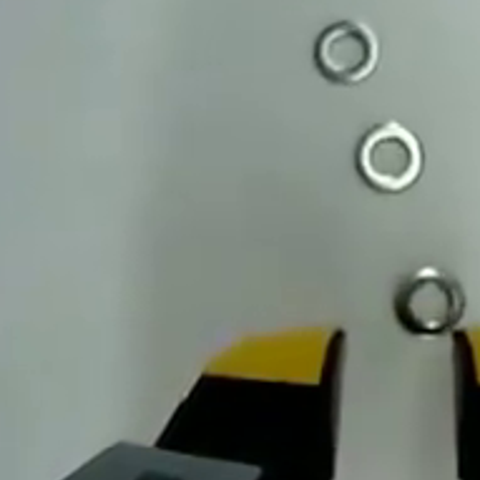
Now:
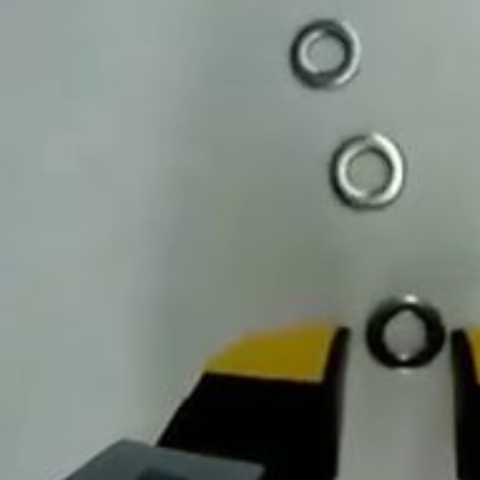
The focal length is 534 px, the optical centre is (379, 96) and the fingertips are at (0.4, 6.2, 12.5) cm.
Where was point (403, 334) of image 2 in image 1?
[428, 304]
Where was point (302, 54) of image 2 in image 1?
[324, 52]
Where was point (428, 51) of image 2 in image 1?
[438, 48]
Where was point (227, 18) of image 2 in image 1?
[247, 24]
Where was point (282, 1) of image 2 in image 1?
[302, 4]
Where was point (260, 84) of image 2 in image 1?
[283, 81]
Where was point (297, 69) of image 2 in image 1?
[320, 66]
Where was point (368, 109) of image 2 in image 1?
[386, 101]
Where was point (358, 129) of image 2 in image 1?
[378, 119]
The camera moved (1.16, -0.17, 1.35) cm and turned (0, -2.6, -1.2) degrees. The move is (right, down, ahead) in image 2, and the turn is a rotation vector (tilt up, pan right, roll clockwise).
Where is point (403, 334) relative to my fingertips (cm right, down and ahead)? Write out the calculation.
Match in image 1: (428, 304)
Lens distortion: large, but it mostly cancels out here
Without the rotation = (428, 304) rotated by (0, 2.6, 1.2) degrees = (448, 306)
Shift in x = 448 - 403 = 45 px
Pixels from centre = 448 - 379 = 69 px
Depth = (focal length × move right - pixels from centre × move ahead) / shift = (534 × 1.16 - 69 × 1.35) / 45 = (619.44 - 93.15) / 45 = 526.29 / 45 = 11.7 cm
Right of the camera ≈ 0.6 cm
Down from the camera ≈ 5.6 cm
Offset = (right, down, depth) - fingertips = (0.6, 5.6, 11.7) - (0.4, 6.2, 12.5) = (0.2, -0.6, -0.8) cm
Would closing now pinch that exact spot? yes
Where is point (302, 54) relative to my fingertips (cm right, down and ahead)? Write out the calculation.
Match in image 1: (324, 52)
Lens distortion: small
Without the rotation = (324, 52) rotated by (0, 2.6, 1.2) degrees = (349, 51)
Shift in x = 349 - 302 = 47 px
Pixels from centre = 349 - 379 = -30 px
Depth = (focal length × move right - pixels from centre × move ahead) / shift = (534 × 1.16 - (-30) × 1.35) / 47 = (619.44 - (-40.5)) / 47 = 659.94 / 47 = 14.0 cm
Right of the camera = (x - centre x) × depth / focal length = (302 - 379) × 14.0 / 534 = -2.0 cm
Down from the camera = (y - centre y) × depth / focal length = (54 - 96) × 14.0 / 534 = -1.1 cm
Offset = (right, down, depth) - fingertips = (-2.0, -1.1, 14.0) - (0.4, 6.2, 12.5) = (-2.4, -7.3, 1.5) cm
Would closing now pinch that exact spot? no
